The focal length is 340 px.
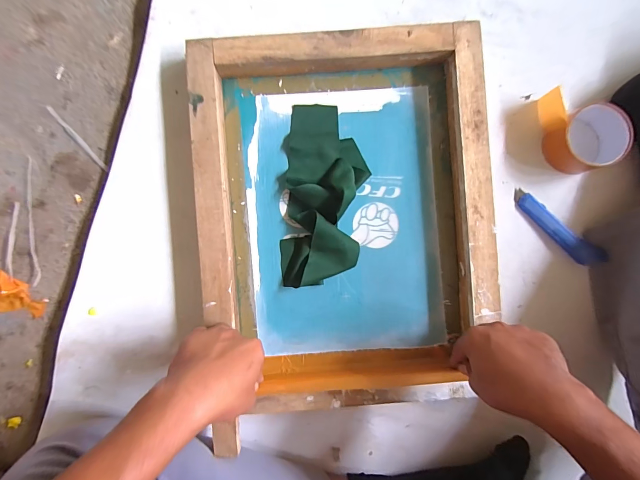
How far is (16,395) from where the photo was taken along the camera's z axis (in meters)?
0.463

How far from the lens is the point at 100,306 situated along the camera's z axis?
17.74 inches

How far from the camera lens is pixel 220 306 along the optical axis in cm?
42.7

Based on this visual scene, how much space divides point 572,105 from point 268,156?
42.6 centimetres

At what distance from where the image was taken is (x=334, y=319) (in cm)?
46.6

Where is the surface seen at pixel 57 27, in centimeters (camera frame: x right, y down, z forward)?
(-36.6, -29.6, 46.9)

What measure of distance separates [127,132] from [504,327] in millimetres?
533

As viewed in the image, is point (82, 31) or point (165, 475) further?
point (82, 31)

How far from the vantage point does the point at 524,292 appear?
1.537 feet

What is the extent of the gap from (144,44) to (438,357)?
0.581 metres

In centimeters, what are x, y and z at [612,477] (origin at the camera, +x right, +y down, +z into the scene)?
(22.7, 18.5, 26.1)

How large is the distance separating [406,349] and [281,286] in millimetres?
192

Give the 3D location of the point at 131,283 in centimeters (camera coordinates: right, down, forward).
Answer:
(-25.8, 6.0, 46.1)

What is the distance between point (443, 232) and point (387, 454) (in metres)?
0.318

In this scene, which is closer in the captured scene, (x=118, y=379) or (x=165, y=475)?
(x=165, y=475)

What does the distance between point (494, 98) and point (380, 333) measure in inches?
14.28

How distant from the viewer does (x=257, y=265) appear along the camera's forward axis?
0.466 metres

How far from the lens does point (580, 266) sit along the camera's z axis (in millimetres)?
462

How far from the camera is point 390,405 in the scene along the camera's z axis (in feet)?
1.544

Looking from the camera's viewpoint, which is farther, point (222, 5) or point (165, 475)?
point (222, 5)

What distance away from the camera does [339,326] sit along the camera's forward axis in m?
0.465
